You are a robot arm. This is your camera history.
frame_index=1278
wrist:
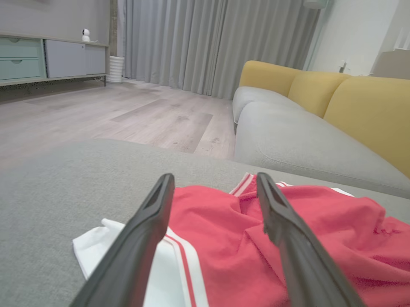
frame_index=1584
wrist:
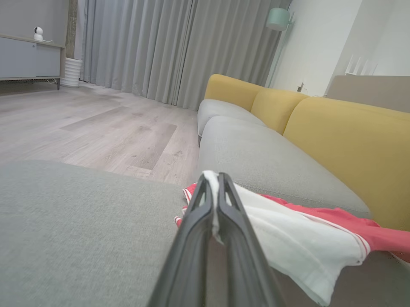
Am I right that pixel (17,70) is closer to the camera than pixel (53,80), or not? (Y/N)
Y.
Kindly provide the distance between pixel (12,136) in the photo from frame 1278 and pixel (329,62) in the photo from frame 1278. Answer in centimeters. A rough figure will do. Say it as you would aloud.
Two hundred ninety-three centimetres.
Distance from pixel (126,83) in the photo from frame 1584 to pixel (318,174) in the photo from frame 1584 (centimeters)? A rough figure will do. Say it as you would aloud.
Three hundred fifty centimetres.
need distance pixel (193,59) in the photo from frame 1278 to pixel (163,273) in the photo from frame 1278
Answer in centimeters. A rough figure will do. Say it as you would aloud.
Three hundred seventy-two centimetres.
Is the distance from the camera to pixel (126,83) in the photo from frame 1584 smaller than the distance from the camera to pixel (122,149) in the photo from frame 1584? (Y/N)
N.
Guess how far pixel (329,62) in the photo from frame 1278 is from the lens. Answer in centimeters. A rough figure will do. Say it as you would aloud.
Two hundred thirty-six centimetres.
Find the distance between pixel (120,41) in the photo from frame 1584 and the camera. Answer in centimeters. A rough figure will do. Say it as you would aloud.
Three hundred thirty-four centimetres.
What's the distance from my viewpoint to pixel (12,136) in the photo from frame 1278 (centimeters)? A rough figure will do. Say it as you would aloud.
One hundred fifteen centimetres.
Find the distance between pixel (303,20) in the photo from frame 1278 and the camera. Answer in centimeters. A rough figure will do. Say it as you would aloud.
Three hundred eight centimetres.
